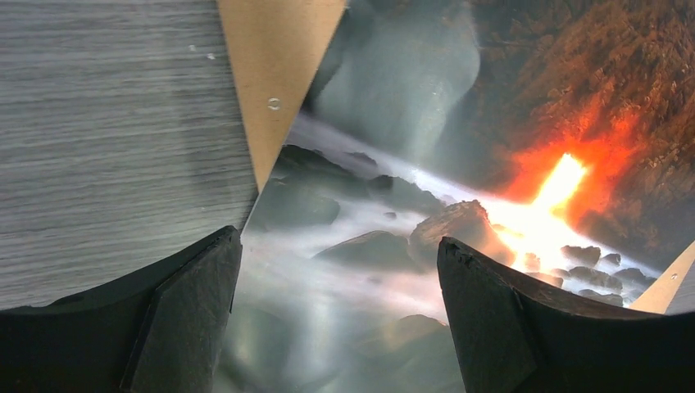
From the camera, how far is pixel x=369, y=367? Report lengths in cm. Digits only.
23.8
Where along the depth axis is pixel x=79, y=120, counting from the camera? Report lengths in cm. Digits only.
12.6
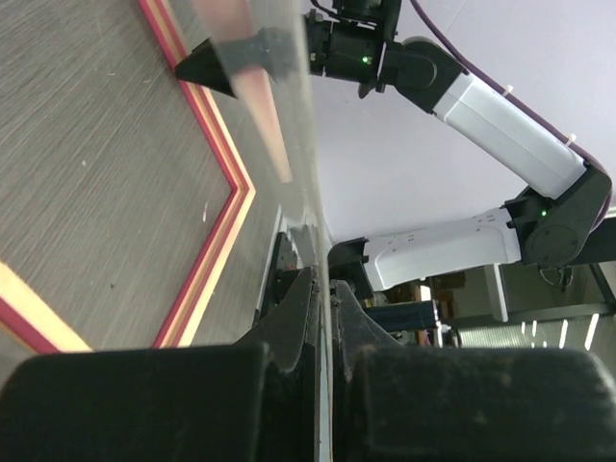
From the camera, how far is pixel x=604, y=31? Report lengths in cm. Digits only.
61.2
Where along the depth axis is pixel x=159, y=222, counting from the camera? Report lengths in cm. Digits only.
40.1
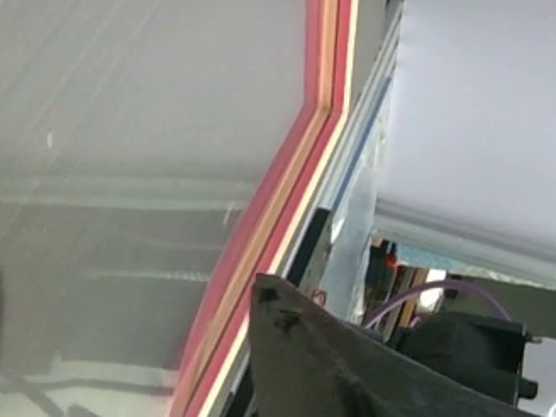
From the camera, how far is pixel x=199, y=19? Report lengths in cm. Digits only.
23.7
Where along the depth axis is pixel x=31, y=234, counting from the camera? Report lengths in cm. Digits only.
17.3
